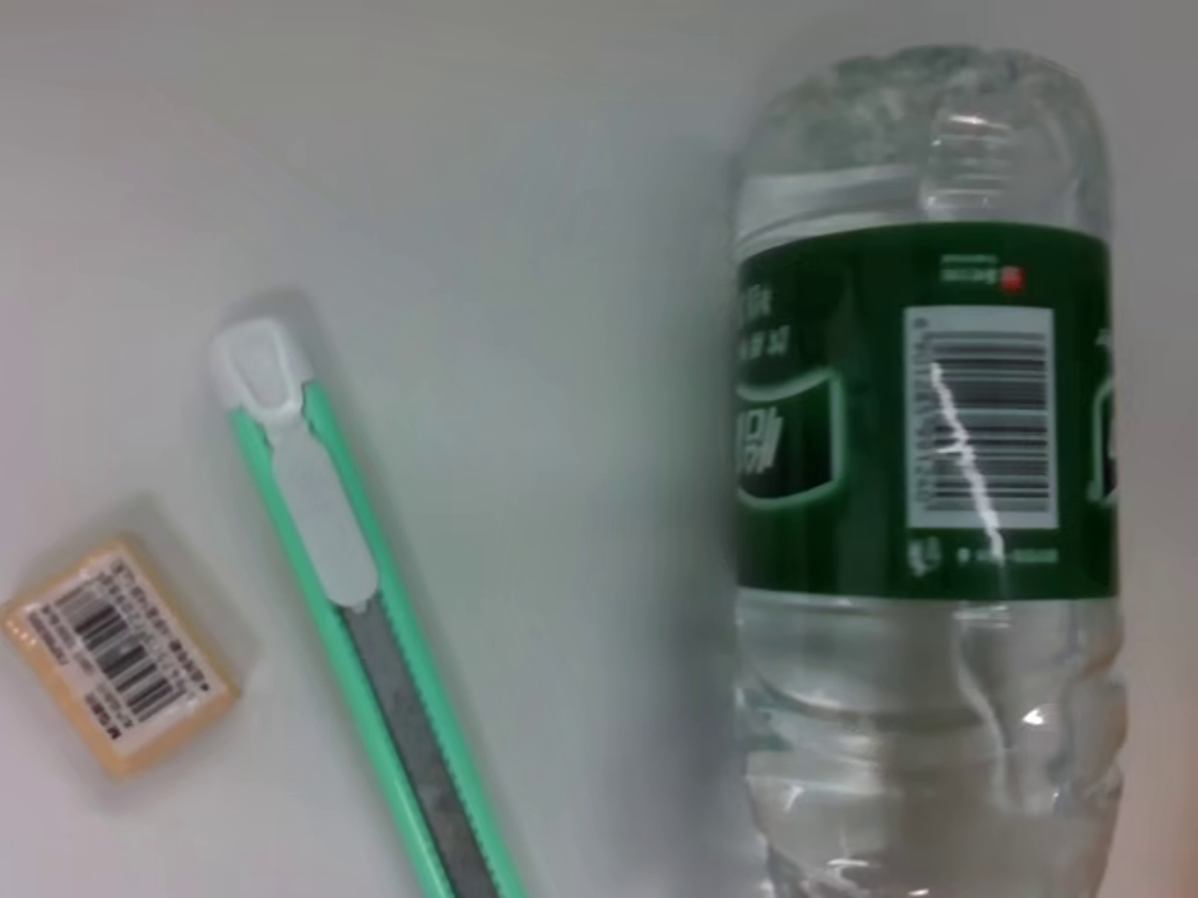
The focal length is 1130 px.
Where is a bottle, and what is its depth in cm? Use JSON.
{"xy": [929, 631], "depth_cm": 16.4}
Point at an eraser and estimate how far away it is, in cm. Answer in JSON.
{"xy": [105, 637], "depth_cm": 17.1}
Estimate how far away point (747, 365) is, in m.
0.180
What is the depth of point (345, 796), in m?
0.188
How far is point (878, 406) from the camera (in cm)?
16.6
